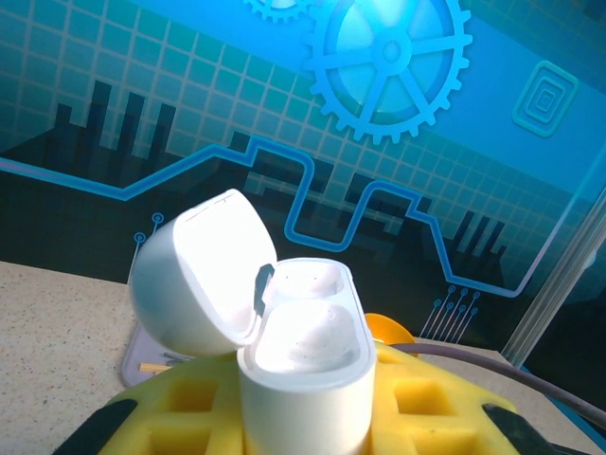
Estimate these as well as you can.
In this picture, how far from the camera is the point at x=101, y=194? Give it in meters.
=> approx. 0.546 m
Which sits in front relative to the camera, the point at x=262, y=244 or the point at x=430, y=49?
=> the point at x=262, y=244
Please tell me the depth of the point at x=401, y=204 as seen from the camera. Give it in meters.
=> approx. 0.687 m
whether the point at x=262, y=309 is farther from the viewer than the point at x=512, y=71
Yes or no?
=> no
